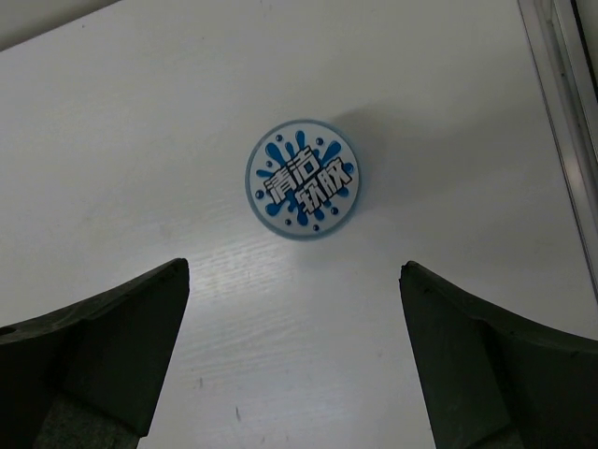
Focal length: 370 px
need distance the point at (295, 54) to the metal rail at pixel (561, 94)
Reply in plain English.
The distance of the point at (295, 54) from the metal rail at pixel (561, 94) is about 7.1 inches.

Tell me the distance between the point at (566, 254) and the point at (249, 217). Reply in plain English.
The point at (249, 217) lies at a distance from the point at (566, 254) of about 8.6 inches.

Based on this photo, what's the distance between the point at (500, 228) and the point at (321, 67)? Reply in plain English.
A straight line from the point at (500, 228) to the point at (321, 67) would be 6.5 inches long.

